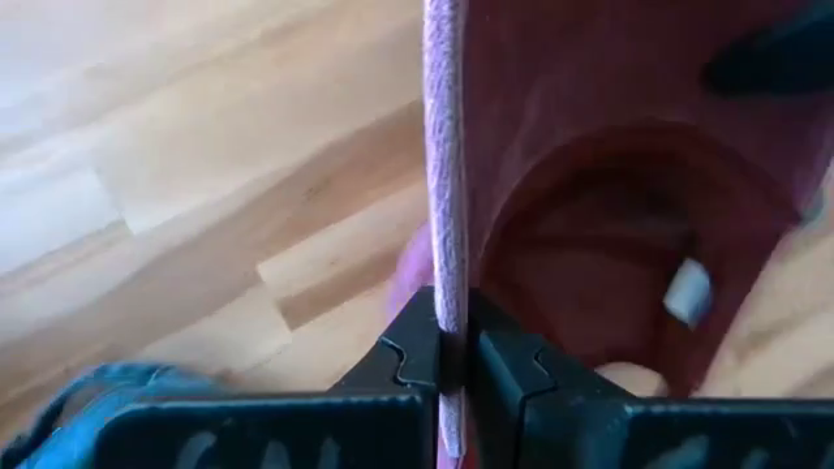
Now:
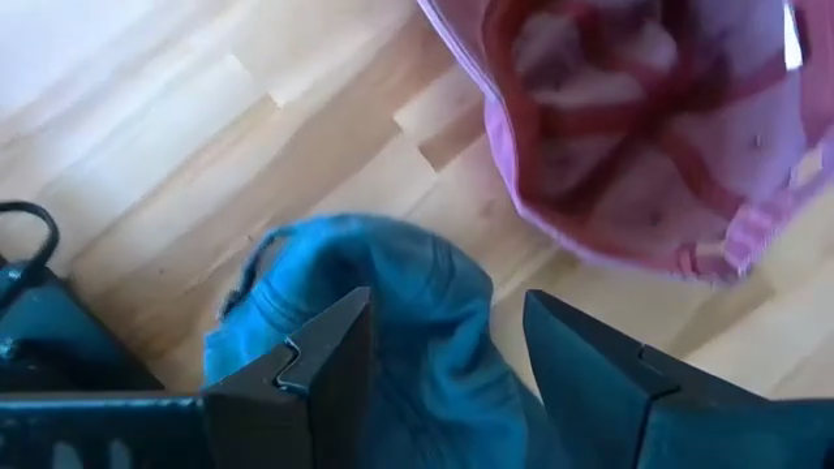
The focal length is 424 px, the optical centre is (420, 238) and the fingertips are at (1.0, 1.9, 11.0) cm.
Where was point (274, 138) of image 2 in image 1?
[118, 267]
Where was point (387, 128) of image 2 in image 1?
[247, 278]
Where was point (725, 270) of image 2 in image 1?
out of view
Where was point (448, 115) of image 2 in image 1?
[315, 276]
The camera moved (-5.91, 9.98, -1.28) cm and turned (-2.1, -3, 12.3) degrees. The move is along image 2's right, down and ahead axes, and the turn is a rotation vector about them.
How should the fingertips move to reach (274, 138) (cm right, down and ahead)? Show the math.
Same point in image 1: (118, 267)
Lens distortion: small
With the camera's turn undone = (118, 267) rotated by (2.1, 3, -12.3) degrees = (162, 310)
Parallax in y = 310 − 138 = 172 px
Pixels from centre = 310 − 238 = 72 px
Depth = (focal length × move down − pixels from centre × move ahead) / parallax = (424 × 9.98 − 72 × (-1.28)) / 172 = (4231.52 − (-92.16)) / 172 = 4323.68 / 172 = 25.1 cm
Right of the camera = (x − centre x) × depth / focal length = (274 − 420) × 25.1 / 424 = -8.6 cm
Down from the camera = (y − centre y) × depth / focal length = (138 − 238) × 25.1 / 424 = -5.9 cm
From the fingertips = (right, down, depth) − fingertips = (-8.6, -5.9, 25.1) − (1.0, 1.9, 11.0) = (-9.6, -7.8, 14.1) cm
Would closing now pinch that exact spot? no
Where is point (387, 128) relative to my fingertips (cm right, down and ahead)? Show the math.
Same point in image 1: (247, 278)
Lens distortion: small
With the camera's turn undone = (247, 278) rotated by (2.1, 3, -12.3) degrees = (283, 295)
Parallax in y = 295 − 128 = 167 px
Pixels from centre = 295 − 238 = 57 px
Depth = (focal length × move down − pixels from centre × move ahead) / parallax = (424 × 9.98 − 57 × (-1.28)) / 167 = (4231.52 − (-72.96)) / 167 = 4304.48 / 167 = 25.8 cm
Right of the camera = (x − centre x) × depth / focal length = (387 − 420) × 25.8 / 424 = -2.0 cm
Down from the camera = (y − centre y) × depth / focal length = (128 − 238) × 25.8 / 424 = -6.7 cm
From the fingertips = (right, down, depth) − fingertips = (-2.0, -6.7, 25.8) − (1.0, 1.9, 11.0) = (-3.0, -8.6, 14.8) cm
Would closing now pinch that exact spot? no
